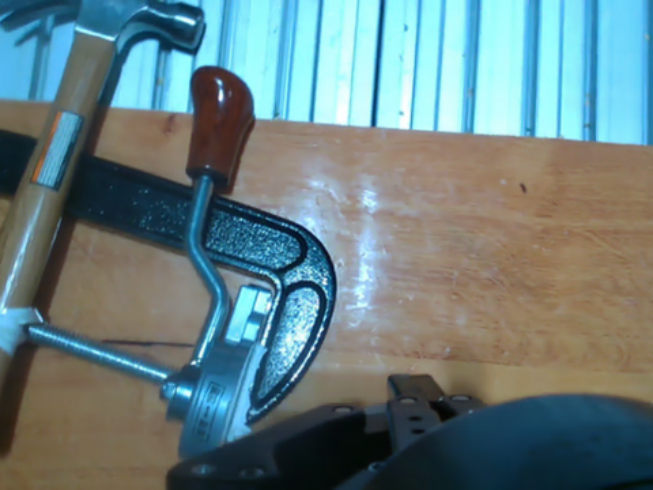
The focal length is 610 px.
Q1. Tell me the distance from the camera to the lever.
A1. 398 mm, roughly.

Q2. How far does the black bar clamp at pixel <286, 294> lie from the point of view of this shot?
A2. Roughly 417 mm from the viewpoint.

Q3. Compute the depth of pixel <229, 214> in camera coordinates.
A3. About 425 mm.

